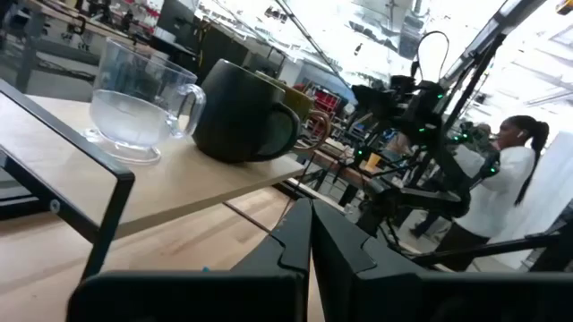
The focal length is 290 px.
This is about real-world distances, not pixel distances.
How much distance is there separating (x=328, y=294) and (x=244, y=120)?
26.7 cm

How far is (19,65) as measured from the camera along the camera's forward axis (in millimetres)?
2625

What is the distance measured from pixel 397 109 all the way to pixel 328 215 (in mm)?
608

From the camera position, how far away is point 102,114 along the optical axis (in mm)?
223

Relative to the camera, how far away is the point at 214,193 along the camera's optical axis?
26.1 cm

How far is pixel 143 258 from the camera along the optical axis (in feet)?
1.18

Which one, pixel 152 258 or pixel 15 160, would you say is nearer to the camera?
pixel 15 160

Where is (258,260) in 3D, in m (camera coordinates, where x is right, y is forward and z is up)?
(-0.006, 0.061, -0.021)

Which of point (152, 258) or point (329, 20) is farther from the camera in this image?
point (329, 20)

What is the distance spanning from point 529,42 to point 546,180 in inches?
68.77

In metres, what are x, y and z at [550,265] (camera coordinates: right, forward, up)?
(0.570, 0.625, -0.222)

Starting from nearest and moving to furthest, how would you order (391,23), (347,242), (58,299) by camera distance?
(347,242)
(58,299)
(391,23)

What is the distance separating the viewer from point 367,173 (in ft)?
6.37

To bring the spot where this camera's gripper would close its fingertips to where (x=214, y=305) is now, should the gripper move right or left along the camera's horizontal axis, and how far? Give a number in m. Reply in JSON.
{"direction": "left", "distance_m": 0.019}

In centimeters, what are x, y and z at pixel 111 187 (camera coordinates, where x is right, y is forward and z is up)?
(-11.8, 19.2, -1.6)

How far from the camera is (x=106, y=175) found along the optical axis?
7.97 inches

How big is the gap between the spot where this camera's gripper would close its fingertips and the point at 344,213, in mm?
745

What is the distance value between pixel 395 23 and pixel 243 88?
494.4 cm

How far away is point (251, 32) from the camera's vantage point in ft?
16.78

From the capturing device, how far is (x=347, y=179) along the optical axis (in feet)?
6.33

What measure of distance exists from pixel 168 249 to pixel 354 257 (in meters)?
0.39

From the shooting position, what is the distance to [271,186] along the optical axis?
83.3cm

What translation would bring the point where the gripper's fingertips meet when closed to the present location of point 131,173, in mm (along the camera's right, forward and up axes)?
(-94, 44, 14)

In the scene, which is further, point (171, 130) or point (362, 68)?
point (362, 68)

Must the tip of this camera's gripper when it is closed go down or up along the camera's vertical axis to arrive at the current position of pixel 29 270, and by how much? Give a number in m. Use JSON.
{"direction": "down", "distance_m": 0.088}

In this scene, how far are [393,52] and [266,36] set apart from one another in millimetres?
2205

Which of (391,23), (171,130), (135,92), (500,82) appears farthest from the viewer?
(391,23)
